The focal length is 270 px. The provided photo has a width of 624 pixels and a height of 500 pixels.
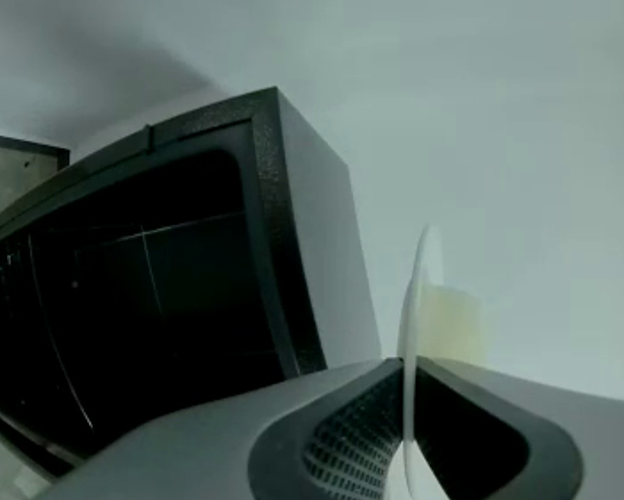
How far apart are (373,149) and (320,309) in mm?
503

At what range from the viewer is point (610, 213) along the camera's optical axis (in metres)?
0.449

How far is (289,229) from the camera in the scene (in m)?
0.184

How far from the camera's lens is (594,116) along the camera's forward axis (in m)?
0.418

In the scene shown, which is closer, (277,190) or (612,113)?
(277,190)

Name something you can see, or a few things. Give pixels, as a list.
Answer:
- plate (410, 352)
- fridge (132, 281)

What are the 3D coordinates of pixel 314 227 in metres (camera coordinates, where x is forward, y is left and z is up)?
(0.218, -0.002, 0.018)

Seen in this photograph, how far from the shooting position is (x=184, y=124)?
0.598 feet

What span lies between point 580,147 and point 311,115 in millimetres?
735

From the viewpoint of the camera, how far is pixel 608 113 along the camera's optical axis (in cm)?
39.9

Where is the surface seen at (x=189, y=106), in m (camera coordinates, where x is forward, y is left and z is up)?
(0.668, 0.339, 0.360)

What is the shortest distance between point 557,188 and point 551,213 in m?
0.071

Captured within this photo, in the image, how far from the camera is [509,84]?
479 mm

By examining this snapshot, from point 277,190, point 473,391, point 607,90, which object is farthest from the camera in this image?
point 607,90

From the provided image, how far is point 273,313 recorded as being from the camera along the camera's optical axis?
0.620 feet

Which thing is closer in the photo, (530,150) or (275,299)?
(275,299)

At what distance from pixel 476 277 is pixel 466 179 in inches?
10.00

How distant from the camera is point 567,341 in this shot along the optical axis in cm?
53.6
